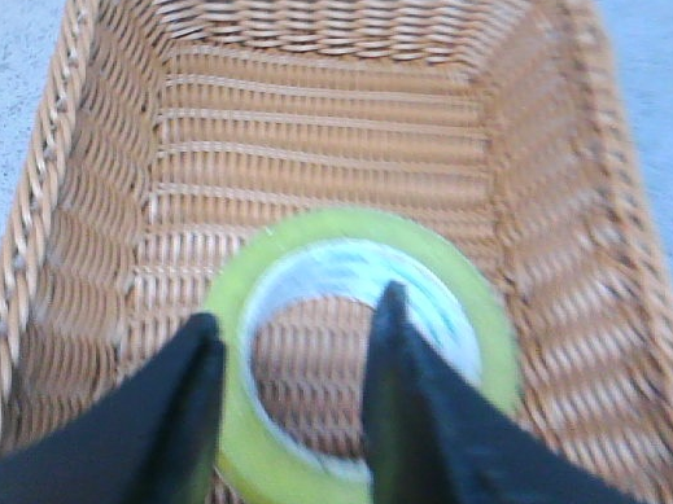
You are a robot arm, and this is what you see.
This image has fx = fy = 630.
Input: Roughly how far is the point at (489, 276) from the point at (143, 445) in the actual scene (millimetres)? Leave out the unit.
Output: 246
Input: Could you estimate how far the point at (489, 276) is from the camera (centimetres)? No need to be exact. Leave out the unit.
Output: 30
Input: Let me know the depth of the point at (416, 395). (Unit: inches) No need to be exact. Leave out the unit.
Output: 4
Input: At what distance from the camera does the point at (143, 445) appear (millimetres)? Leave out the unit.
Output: 70
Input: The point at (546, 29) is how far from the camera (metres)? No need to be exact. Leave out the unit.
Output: 0.32
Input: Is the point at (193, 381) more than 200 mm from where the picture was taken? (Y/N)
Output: N
